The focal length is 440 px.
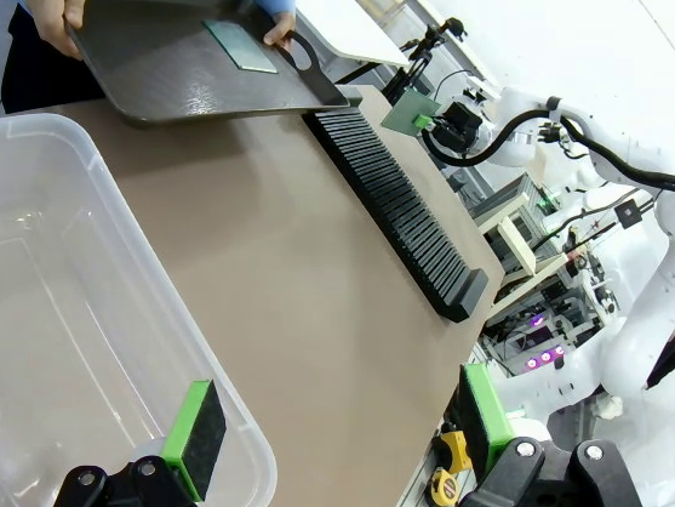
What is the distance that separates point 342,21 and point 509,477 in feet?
4.635

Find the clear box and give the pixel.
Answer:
[9,143]

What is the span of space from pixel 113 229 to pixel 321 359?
290mm

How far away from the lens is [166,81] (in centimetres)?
43.5

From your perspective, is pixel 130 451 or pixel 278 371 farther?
pixel 278 371

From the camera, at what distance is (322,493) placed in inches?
15.78

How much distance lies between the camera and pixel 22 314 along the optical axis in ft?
0.933

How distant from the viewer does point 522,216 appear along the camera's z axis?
2335mm

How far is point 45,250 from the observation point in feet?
1.060

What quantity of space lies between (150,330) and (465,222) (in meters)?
0.889

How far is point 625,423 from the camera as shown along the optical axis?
2.988m

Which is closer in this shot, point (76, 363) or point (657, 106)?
point (76, 363)

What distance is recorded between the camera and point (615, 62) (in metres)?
3.064

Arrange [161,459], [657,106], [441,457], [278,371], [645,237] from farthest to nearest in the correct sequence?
[657,106] → [645,237] → [441,457] → [278,371] → [161,459]

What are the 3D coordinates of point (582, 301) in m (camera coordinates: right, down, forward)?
(1.640, 0.314, 2.618)

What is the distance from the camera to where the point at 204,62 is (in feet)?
1.653

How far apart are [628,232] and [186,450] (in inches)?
112.37

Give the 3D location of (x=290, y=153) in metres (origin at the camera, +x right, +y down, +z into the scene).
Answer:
(-0.073, -0.156, 0.669)
